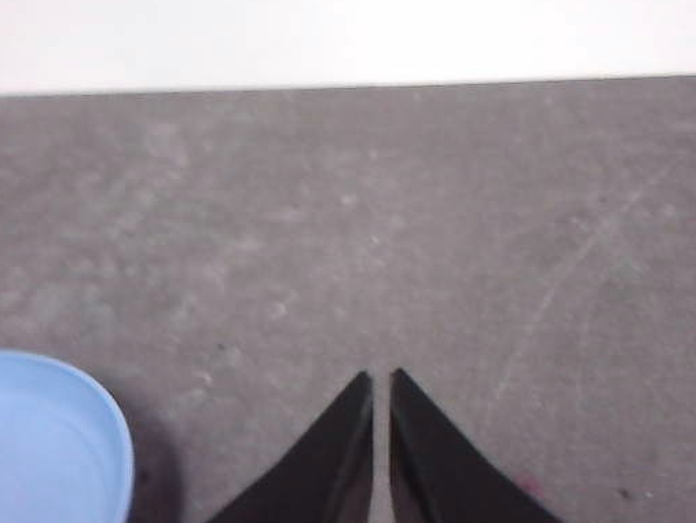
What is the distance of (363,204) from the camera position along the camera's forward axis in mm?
462

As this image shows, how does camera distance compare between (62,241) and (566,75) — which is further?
(566,75)

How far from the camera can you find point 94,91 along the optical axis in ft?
2.38

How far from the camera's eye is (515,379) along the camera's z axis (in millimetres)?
300

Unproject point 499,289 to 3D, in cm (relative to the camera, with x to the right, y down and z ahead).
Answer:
(9.0, 1.7, 36.2)

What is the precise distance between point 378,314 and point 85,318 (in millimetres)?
168

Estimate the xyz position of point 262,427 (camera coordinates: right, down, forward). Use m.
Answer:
(-0.039, 0.075, 0.287)

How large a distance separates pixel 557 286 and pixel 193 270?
22.5 centimetres

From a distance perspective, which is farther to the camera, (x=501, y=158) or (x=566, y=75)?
(x=566, y=75)

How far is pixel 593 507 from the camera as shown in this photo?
0.788 ft

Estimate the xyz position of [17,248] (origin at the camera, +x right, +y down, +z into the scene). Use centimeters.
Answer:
(-22.5, -0.9, 43.6)

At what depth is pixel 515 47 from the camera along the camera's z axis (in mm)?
651

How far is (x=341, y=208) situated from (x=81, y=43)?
42.4 cm

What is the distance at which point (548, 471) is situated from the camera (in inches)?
10.05

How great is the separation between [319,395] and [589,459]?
0.12 meters

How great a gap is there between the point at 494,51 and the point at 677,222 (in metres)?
0.32

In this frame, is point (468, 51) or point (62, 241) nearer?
point (62, 241)

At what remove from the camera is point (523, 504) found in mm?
76

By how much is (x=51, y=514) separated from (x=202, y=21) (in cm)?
54.8

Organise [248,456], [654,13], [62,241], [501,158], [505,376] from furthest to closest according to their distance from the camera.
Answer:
[654,13] > [501,158] > [62,241] > [505,376] > [248,456]

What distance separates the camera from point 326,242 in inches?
16.48

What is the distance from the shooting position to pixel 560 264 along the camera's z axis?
37.9 centimetres

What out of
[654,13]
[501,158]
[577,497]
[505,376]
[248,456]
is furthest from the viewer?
[654,13]
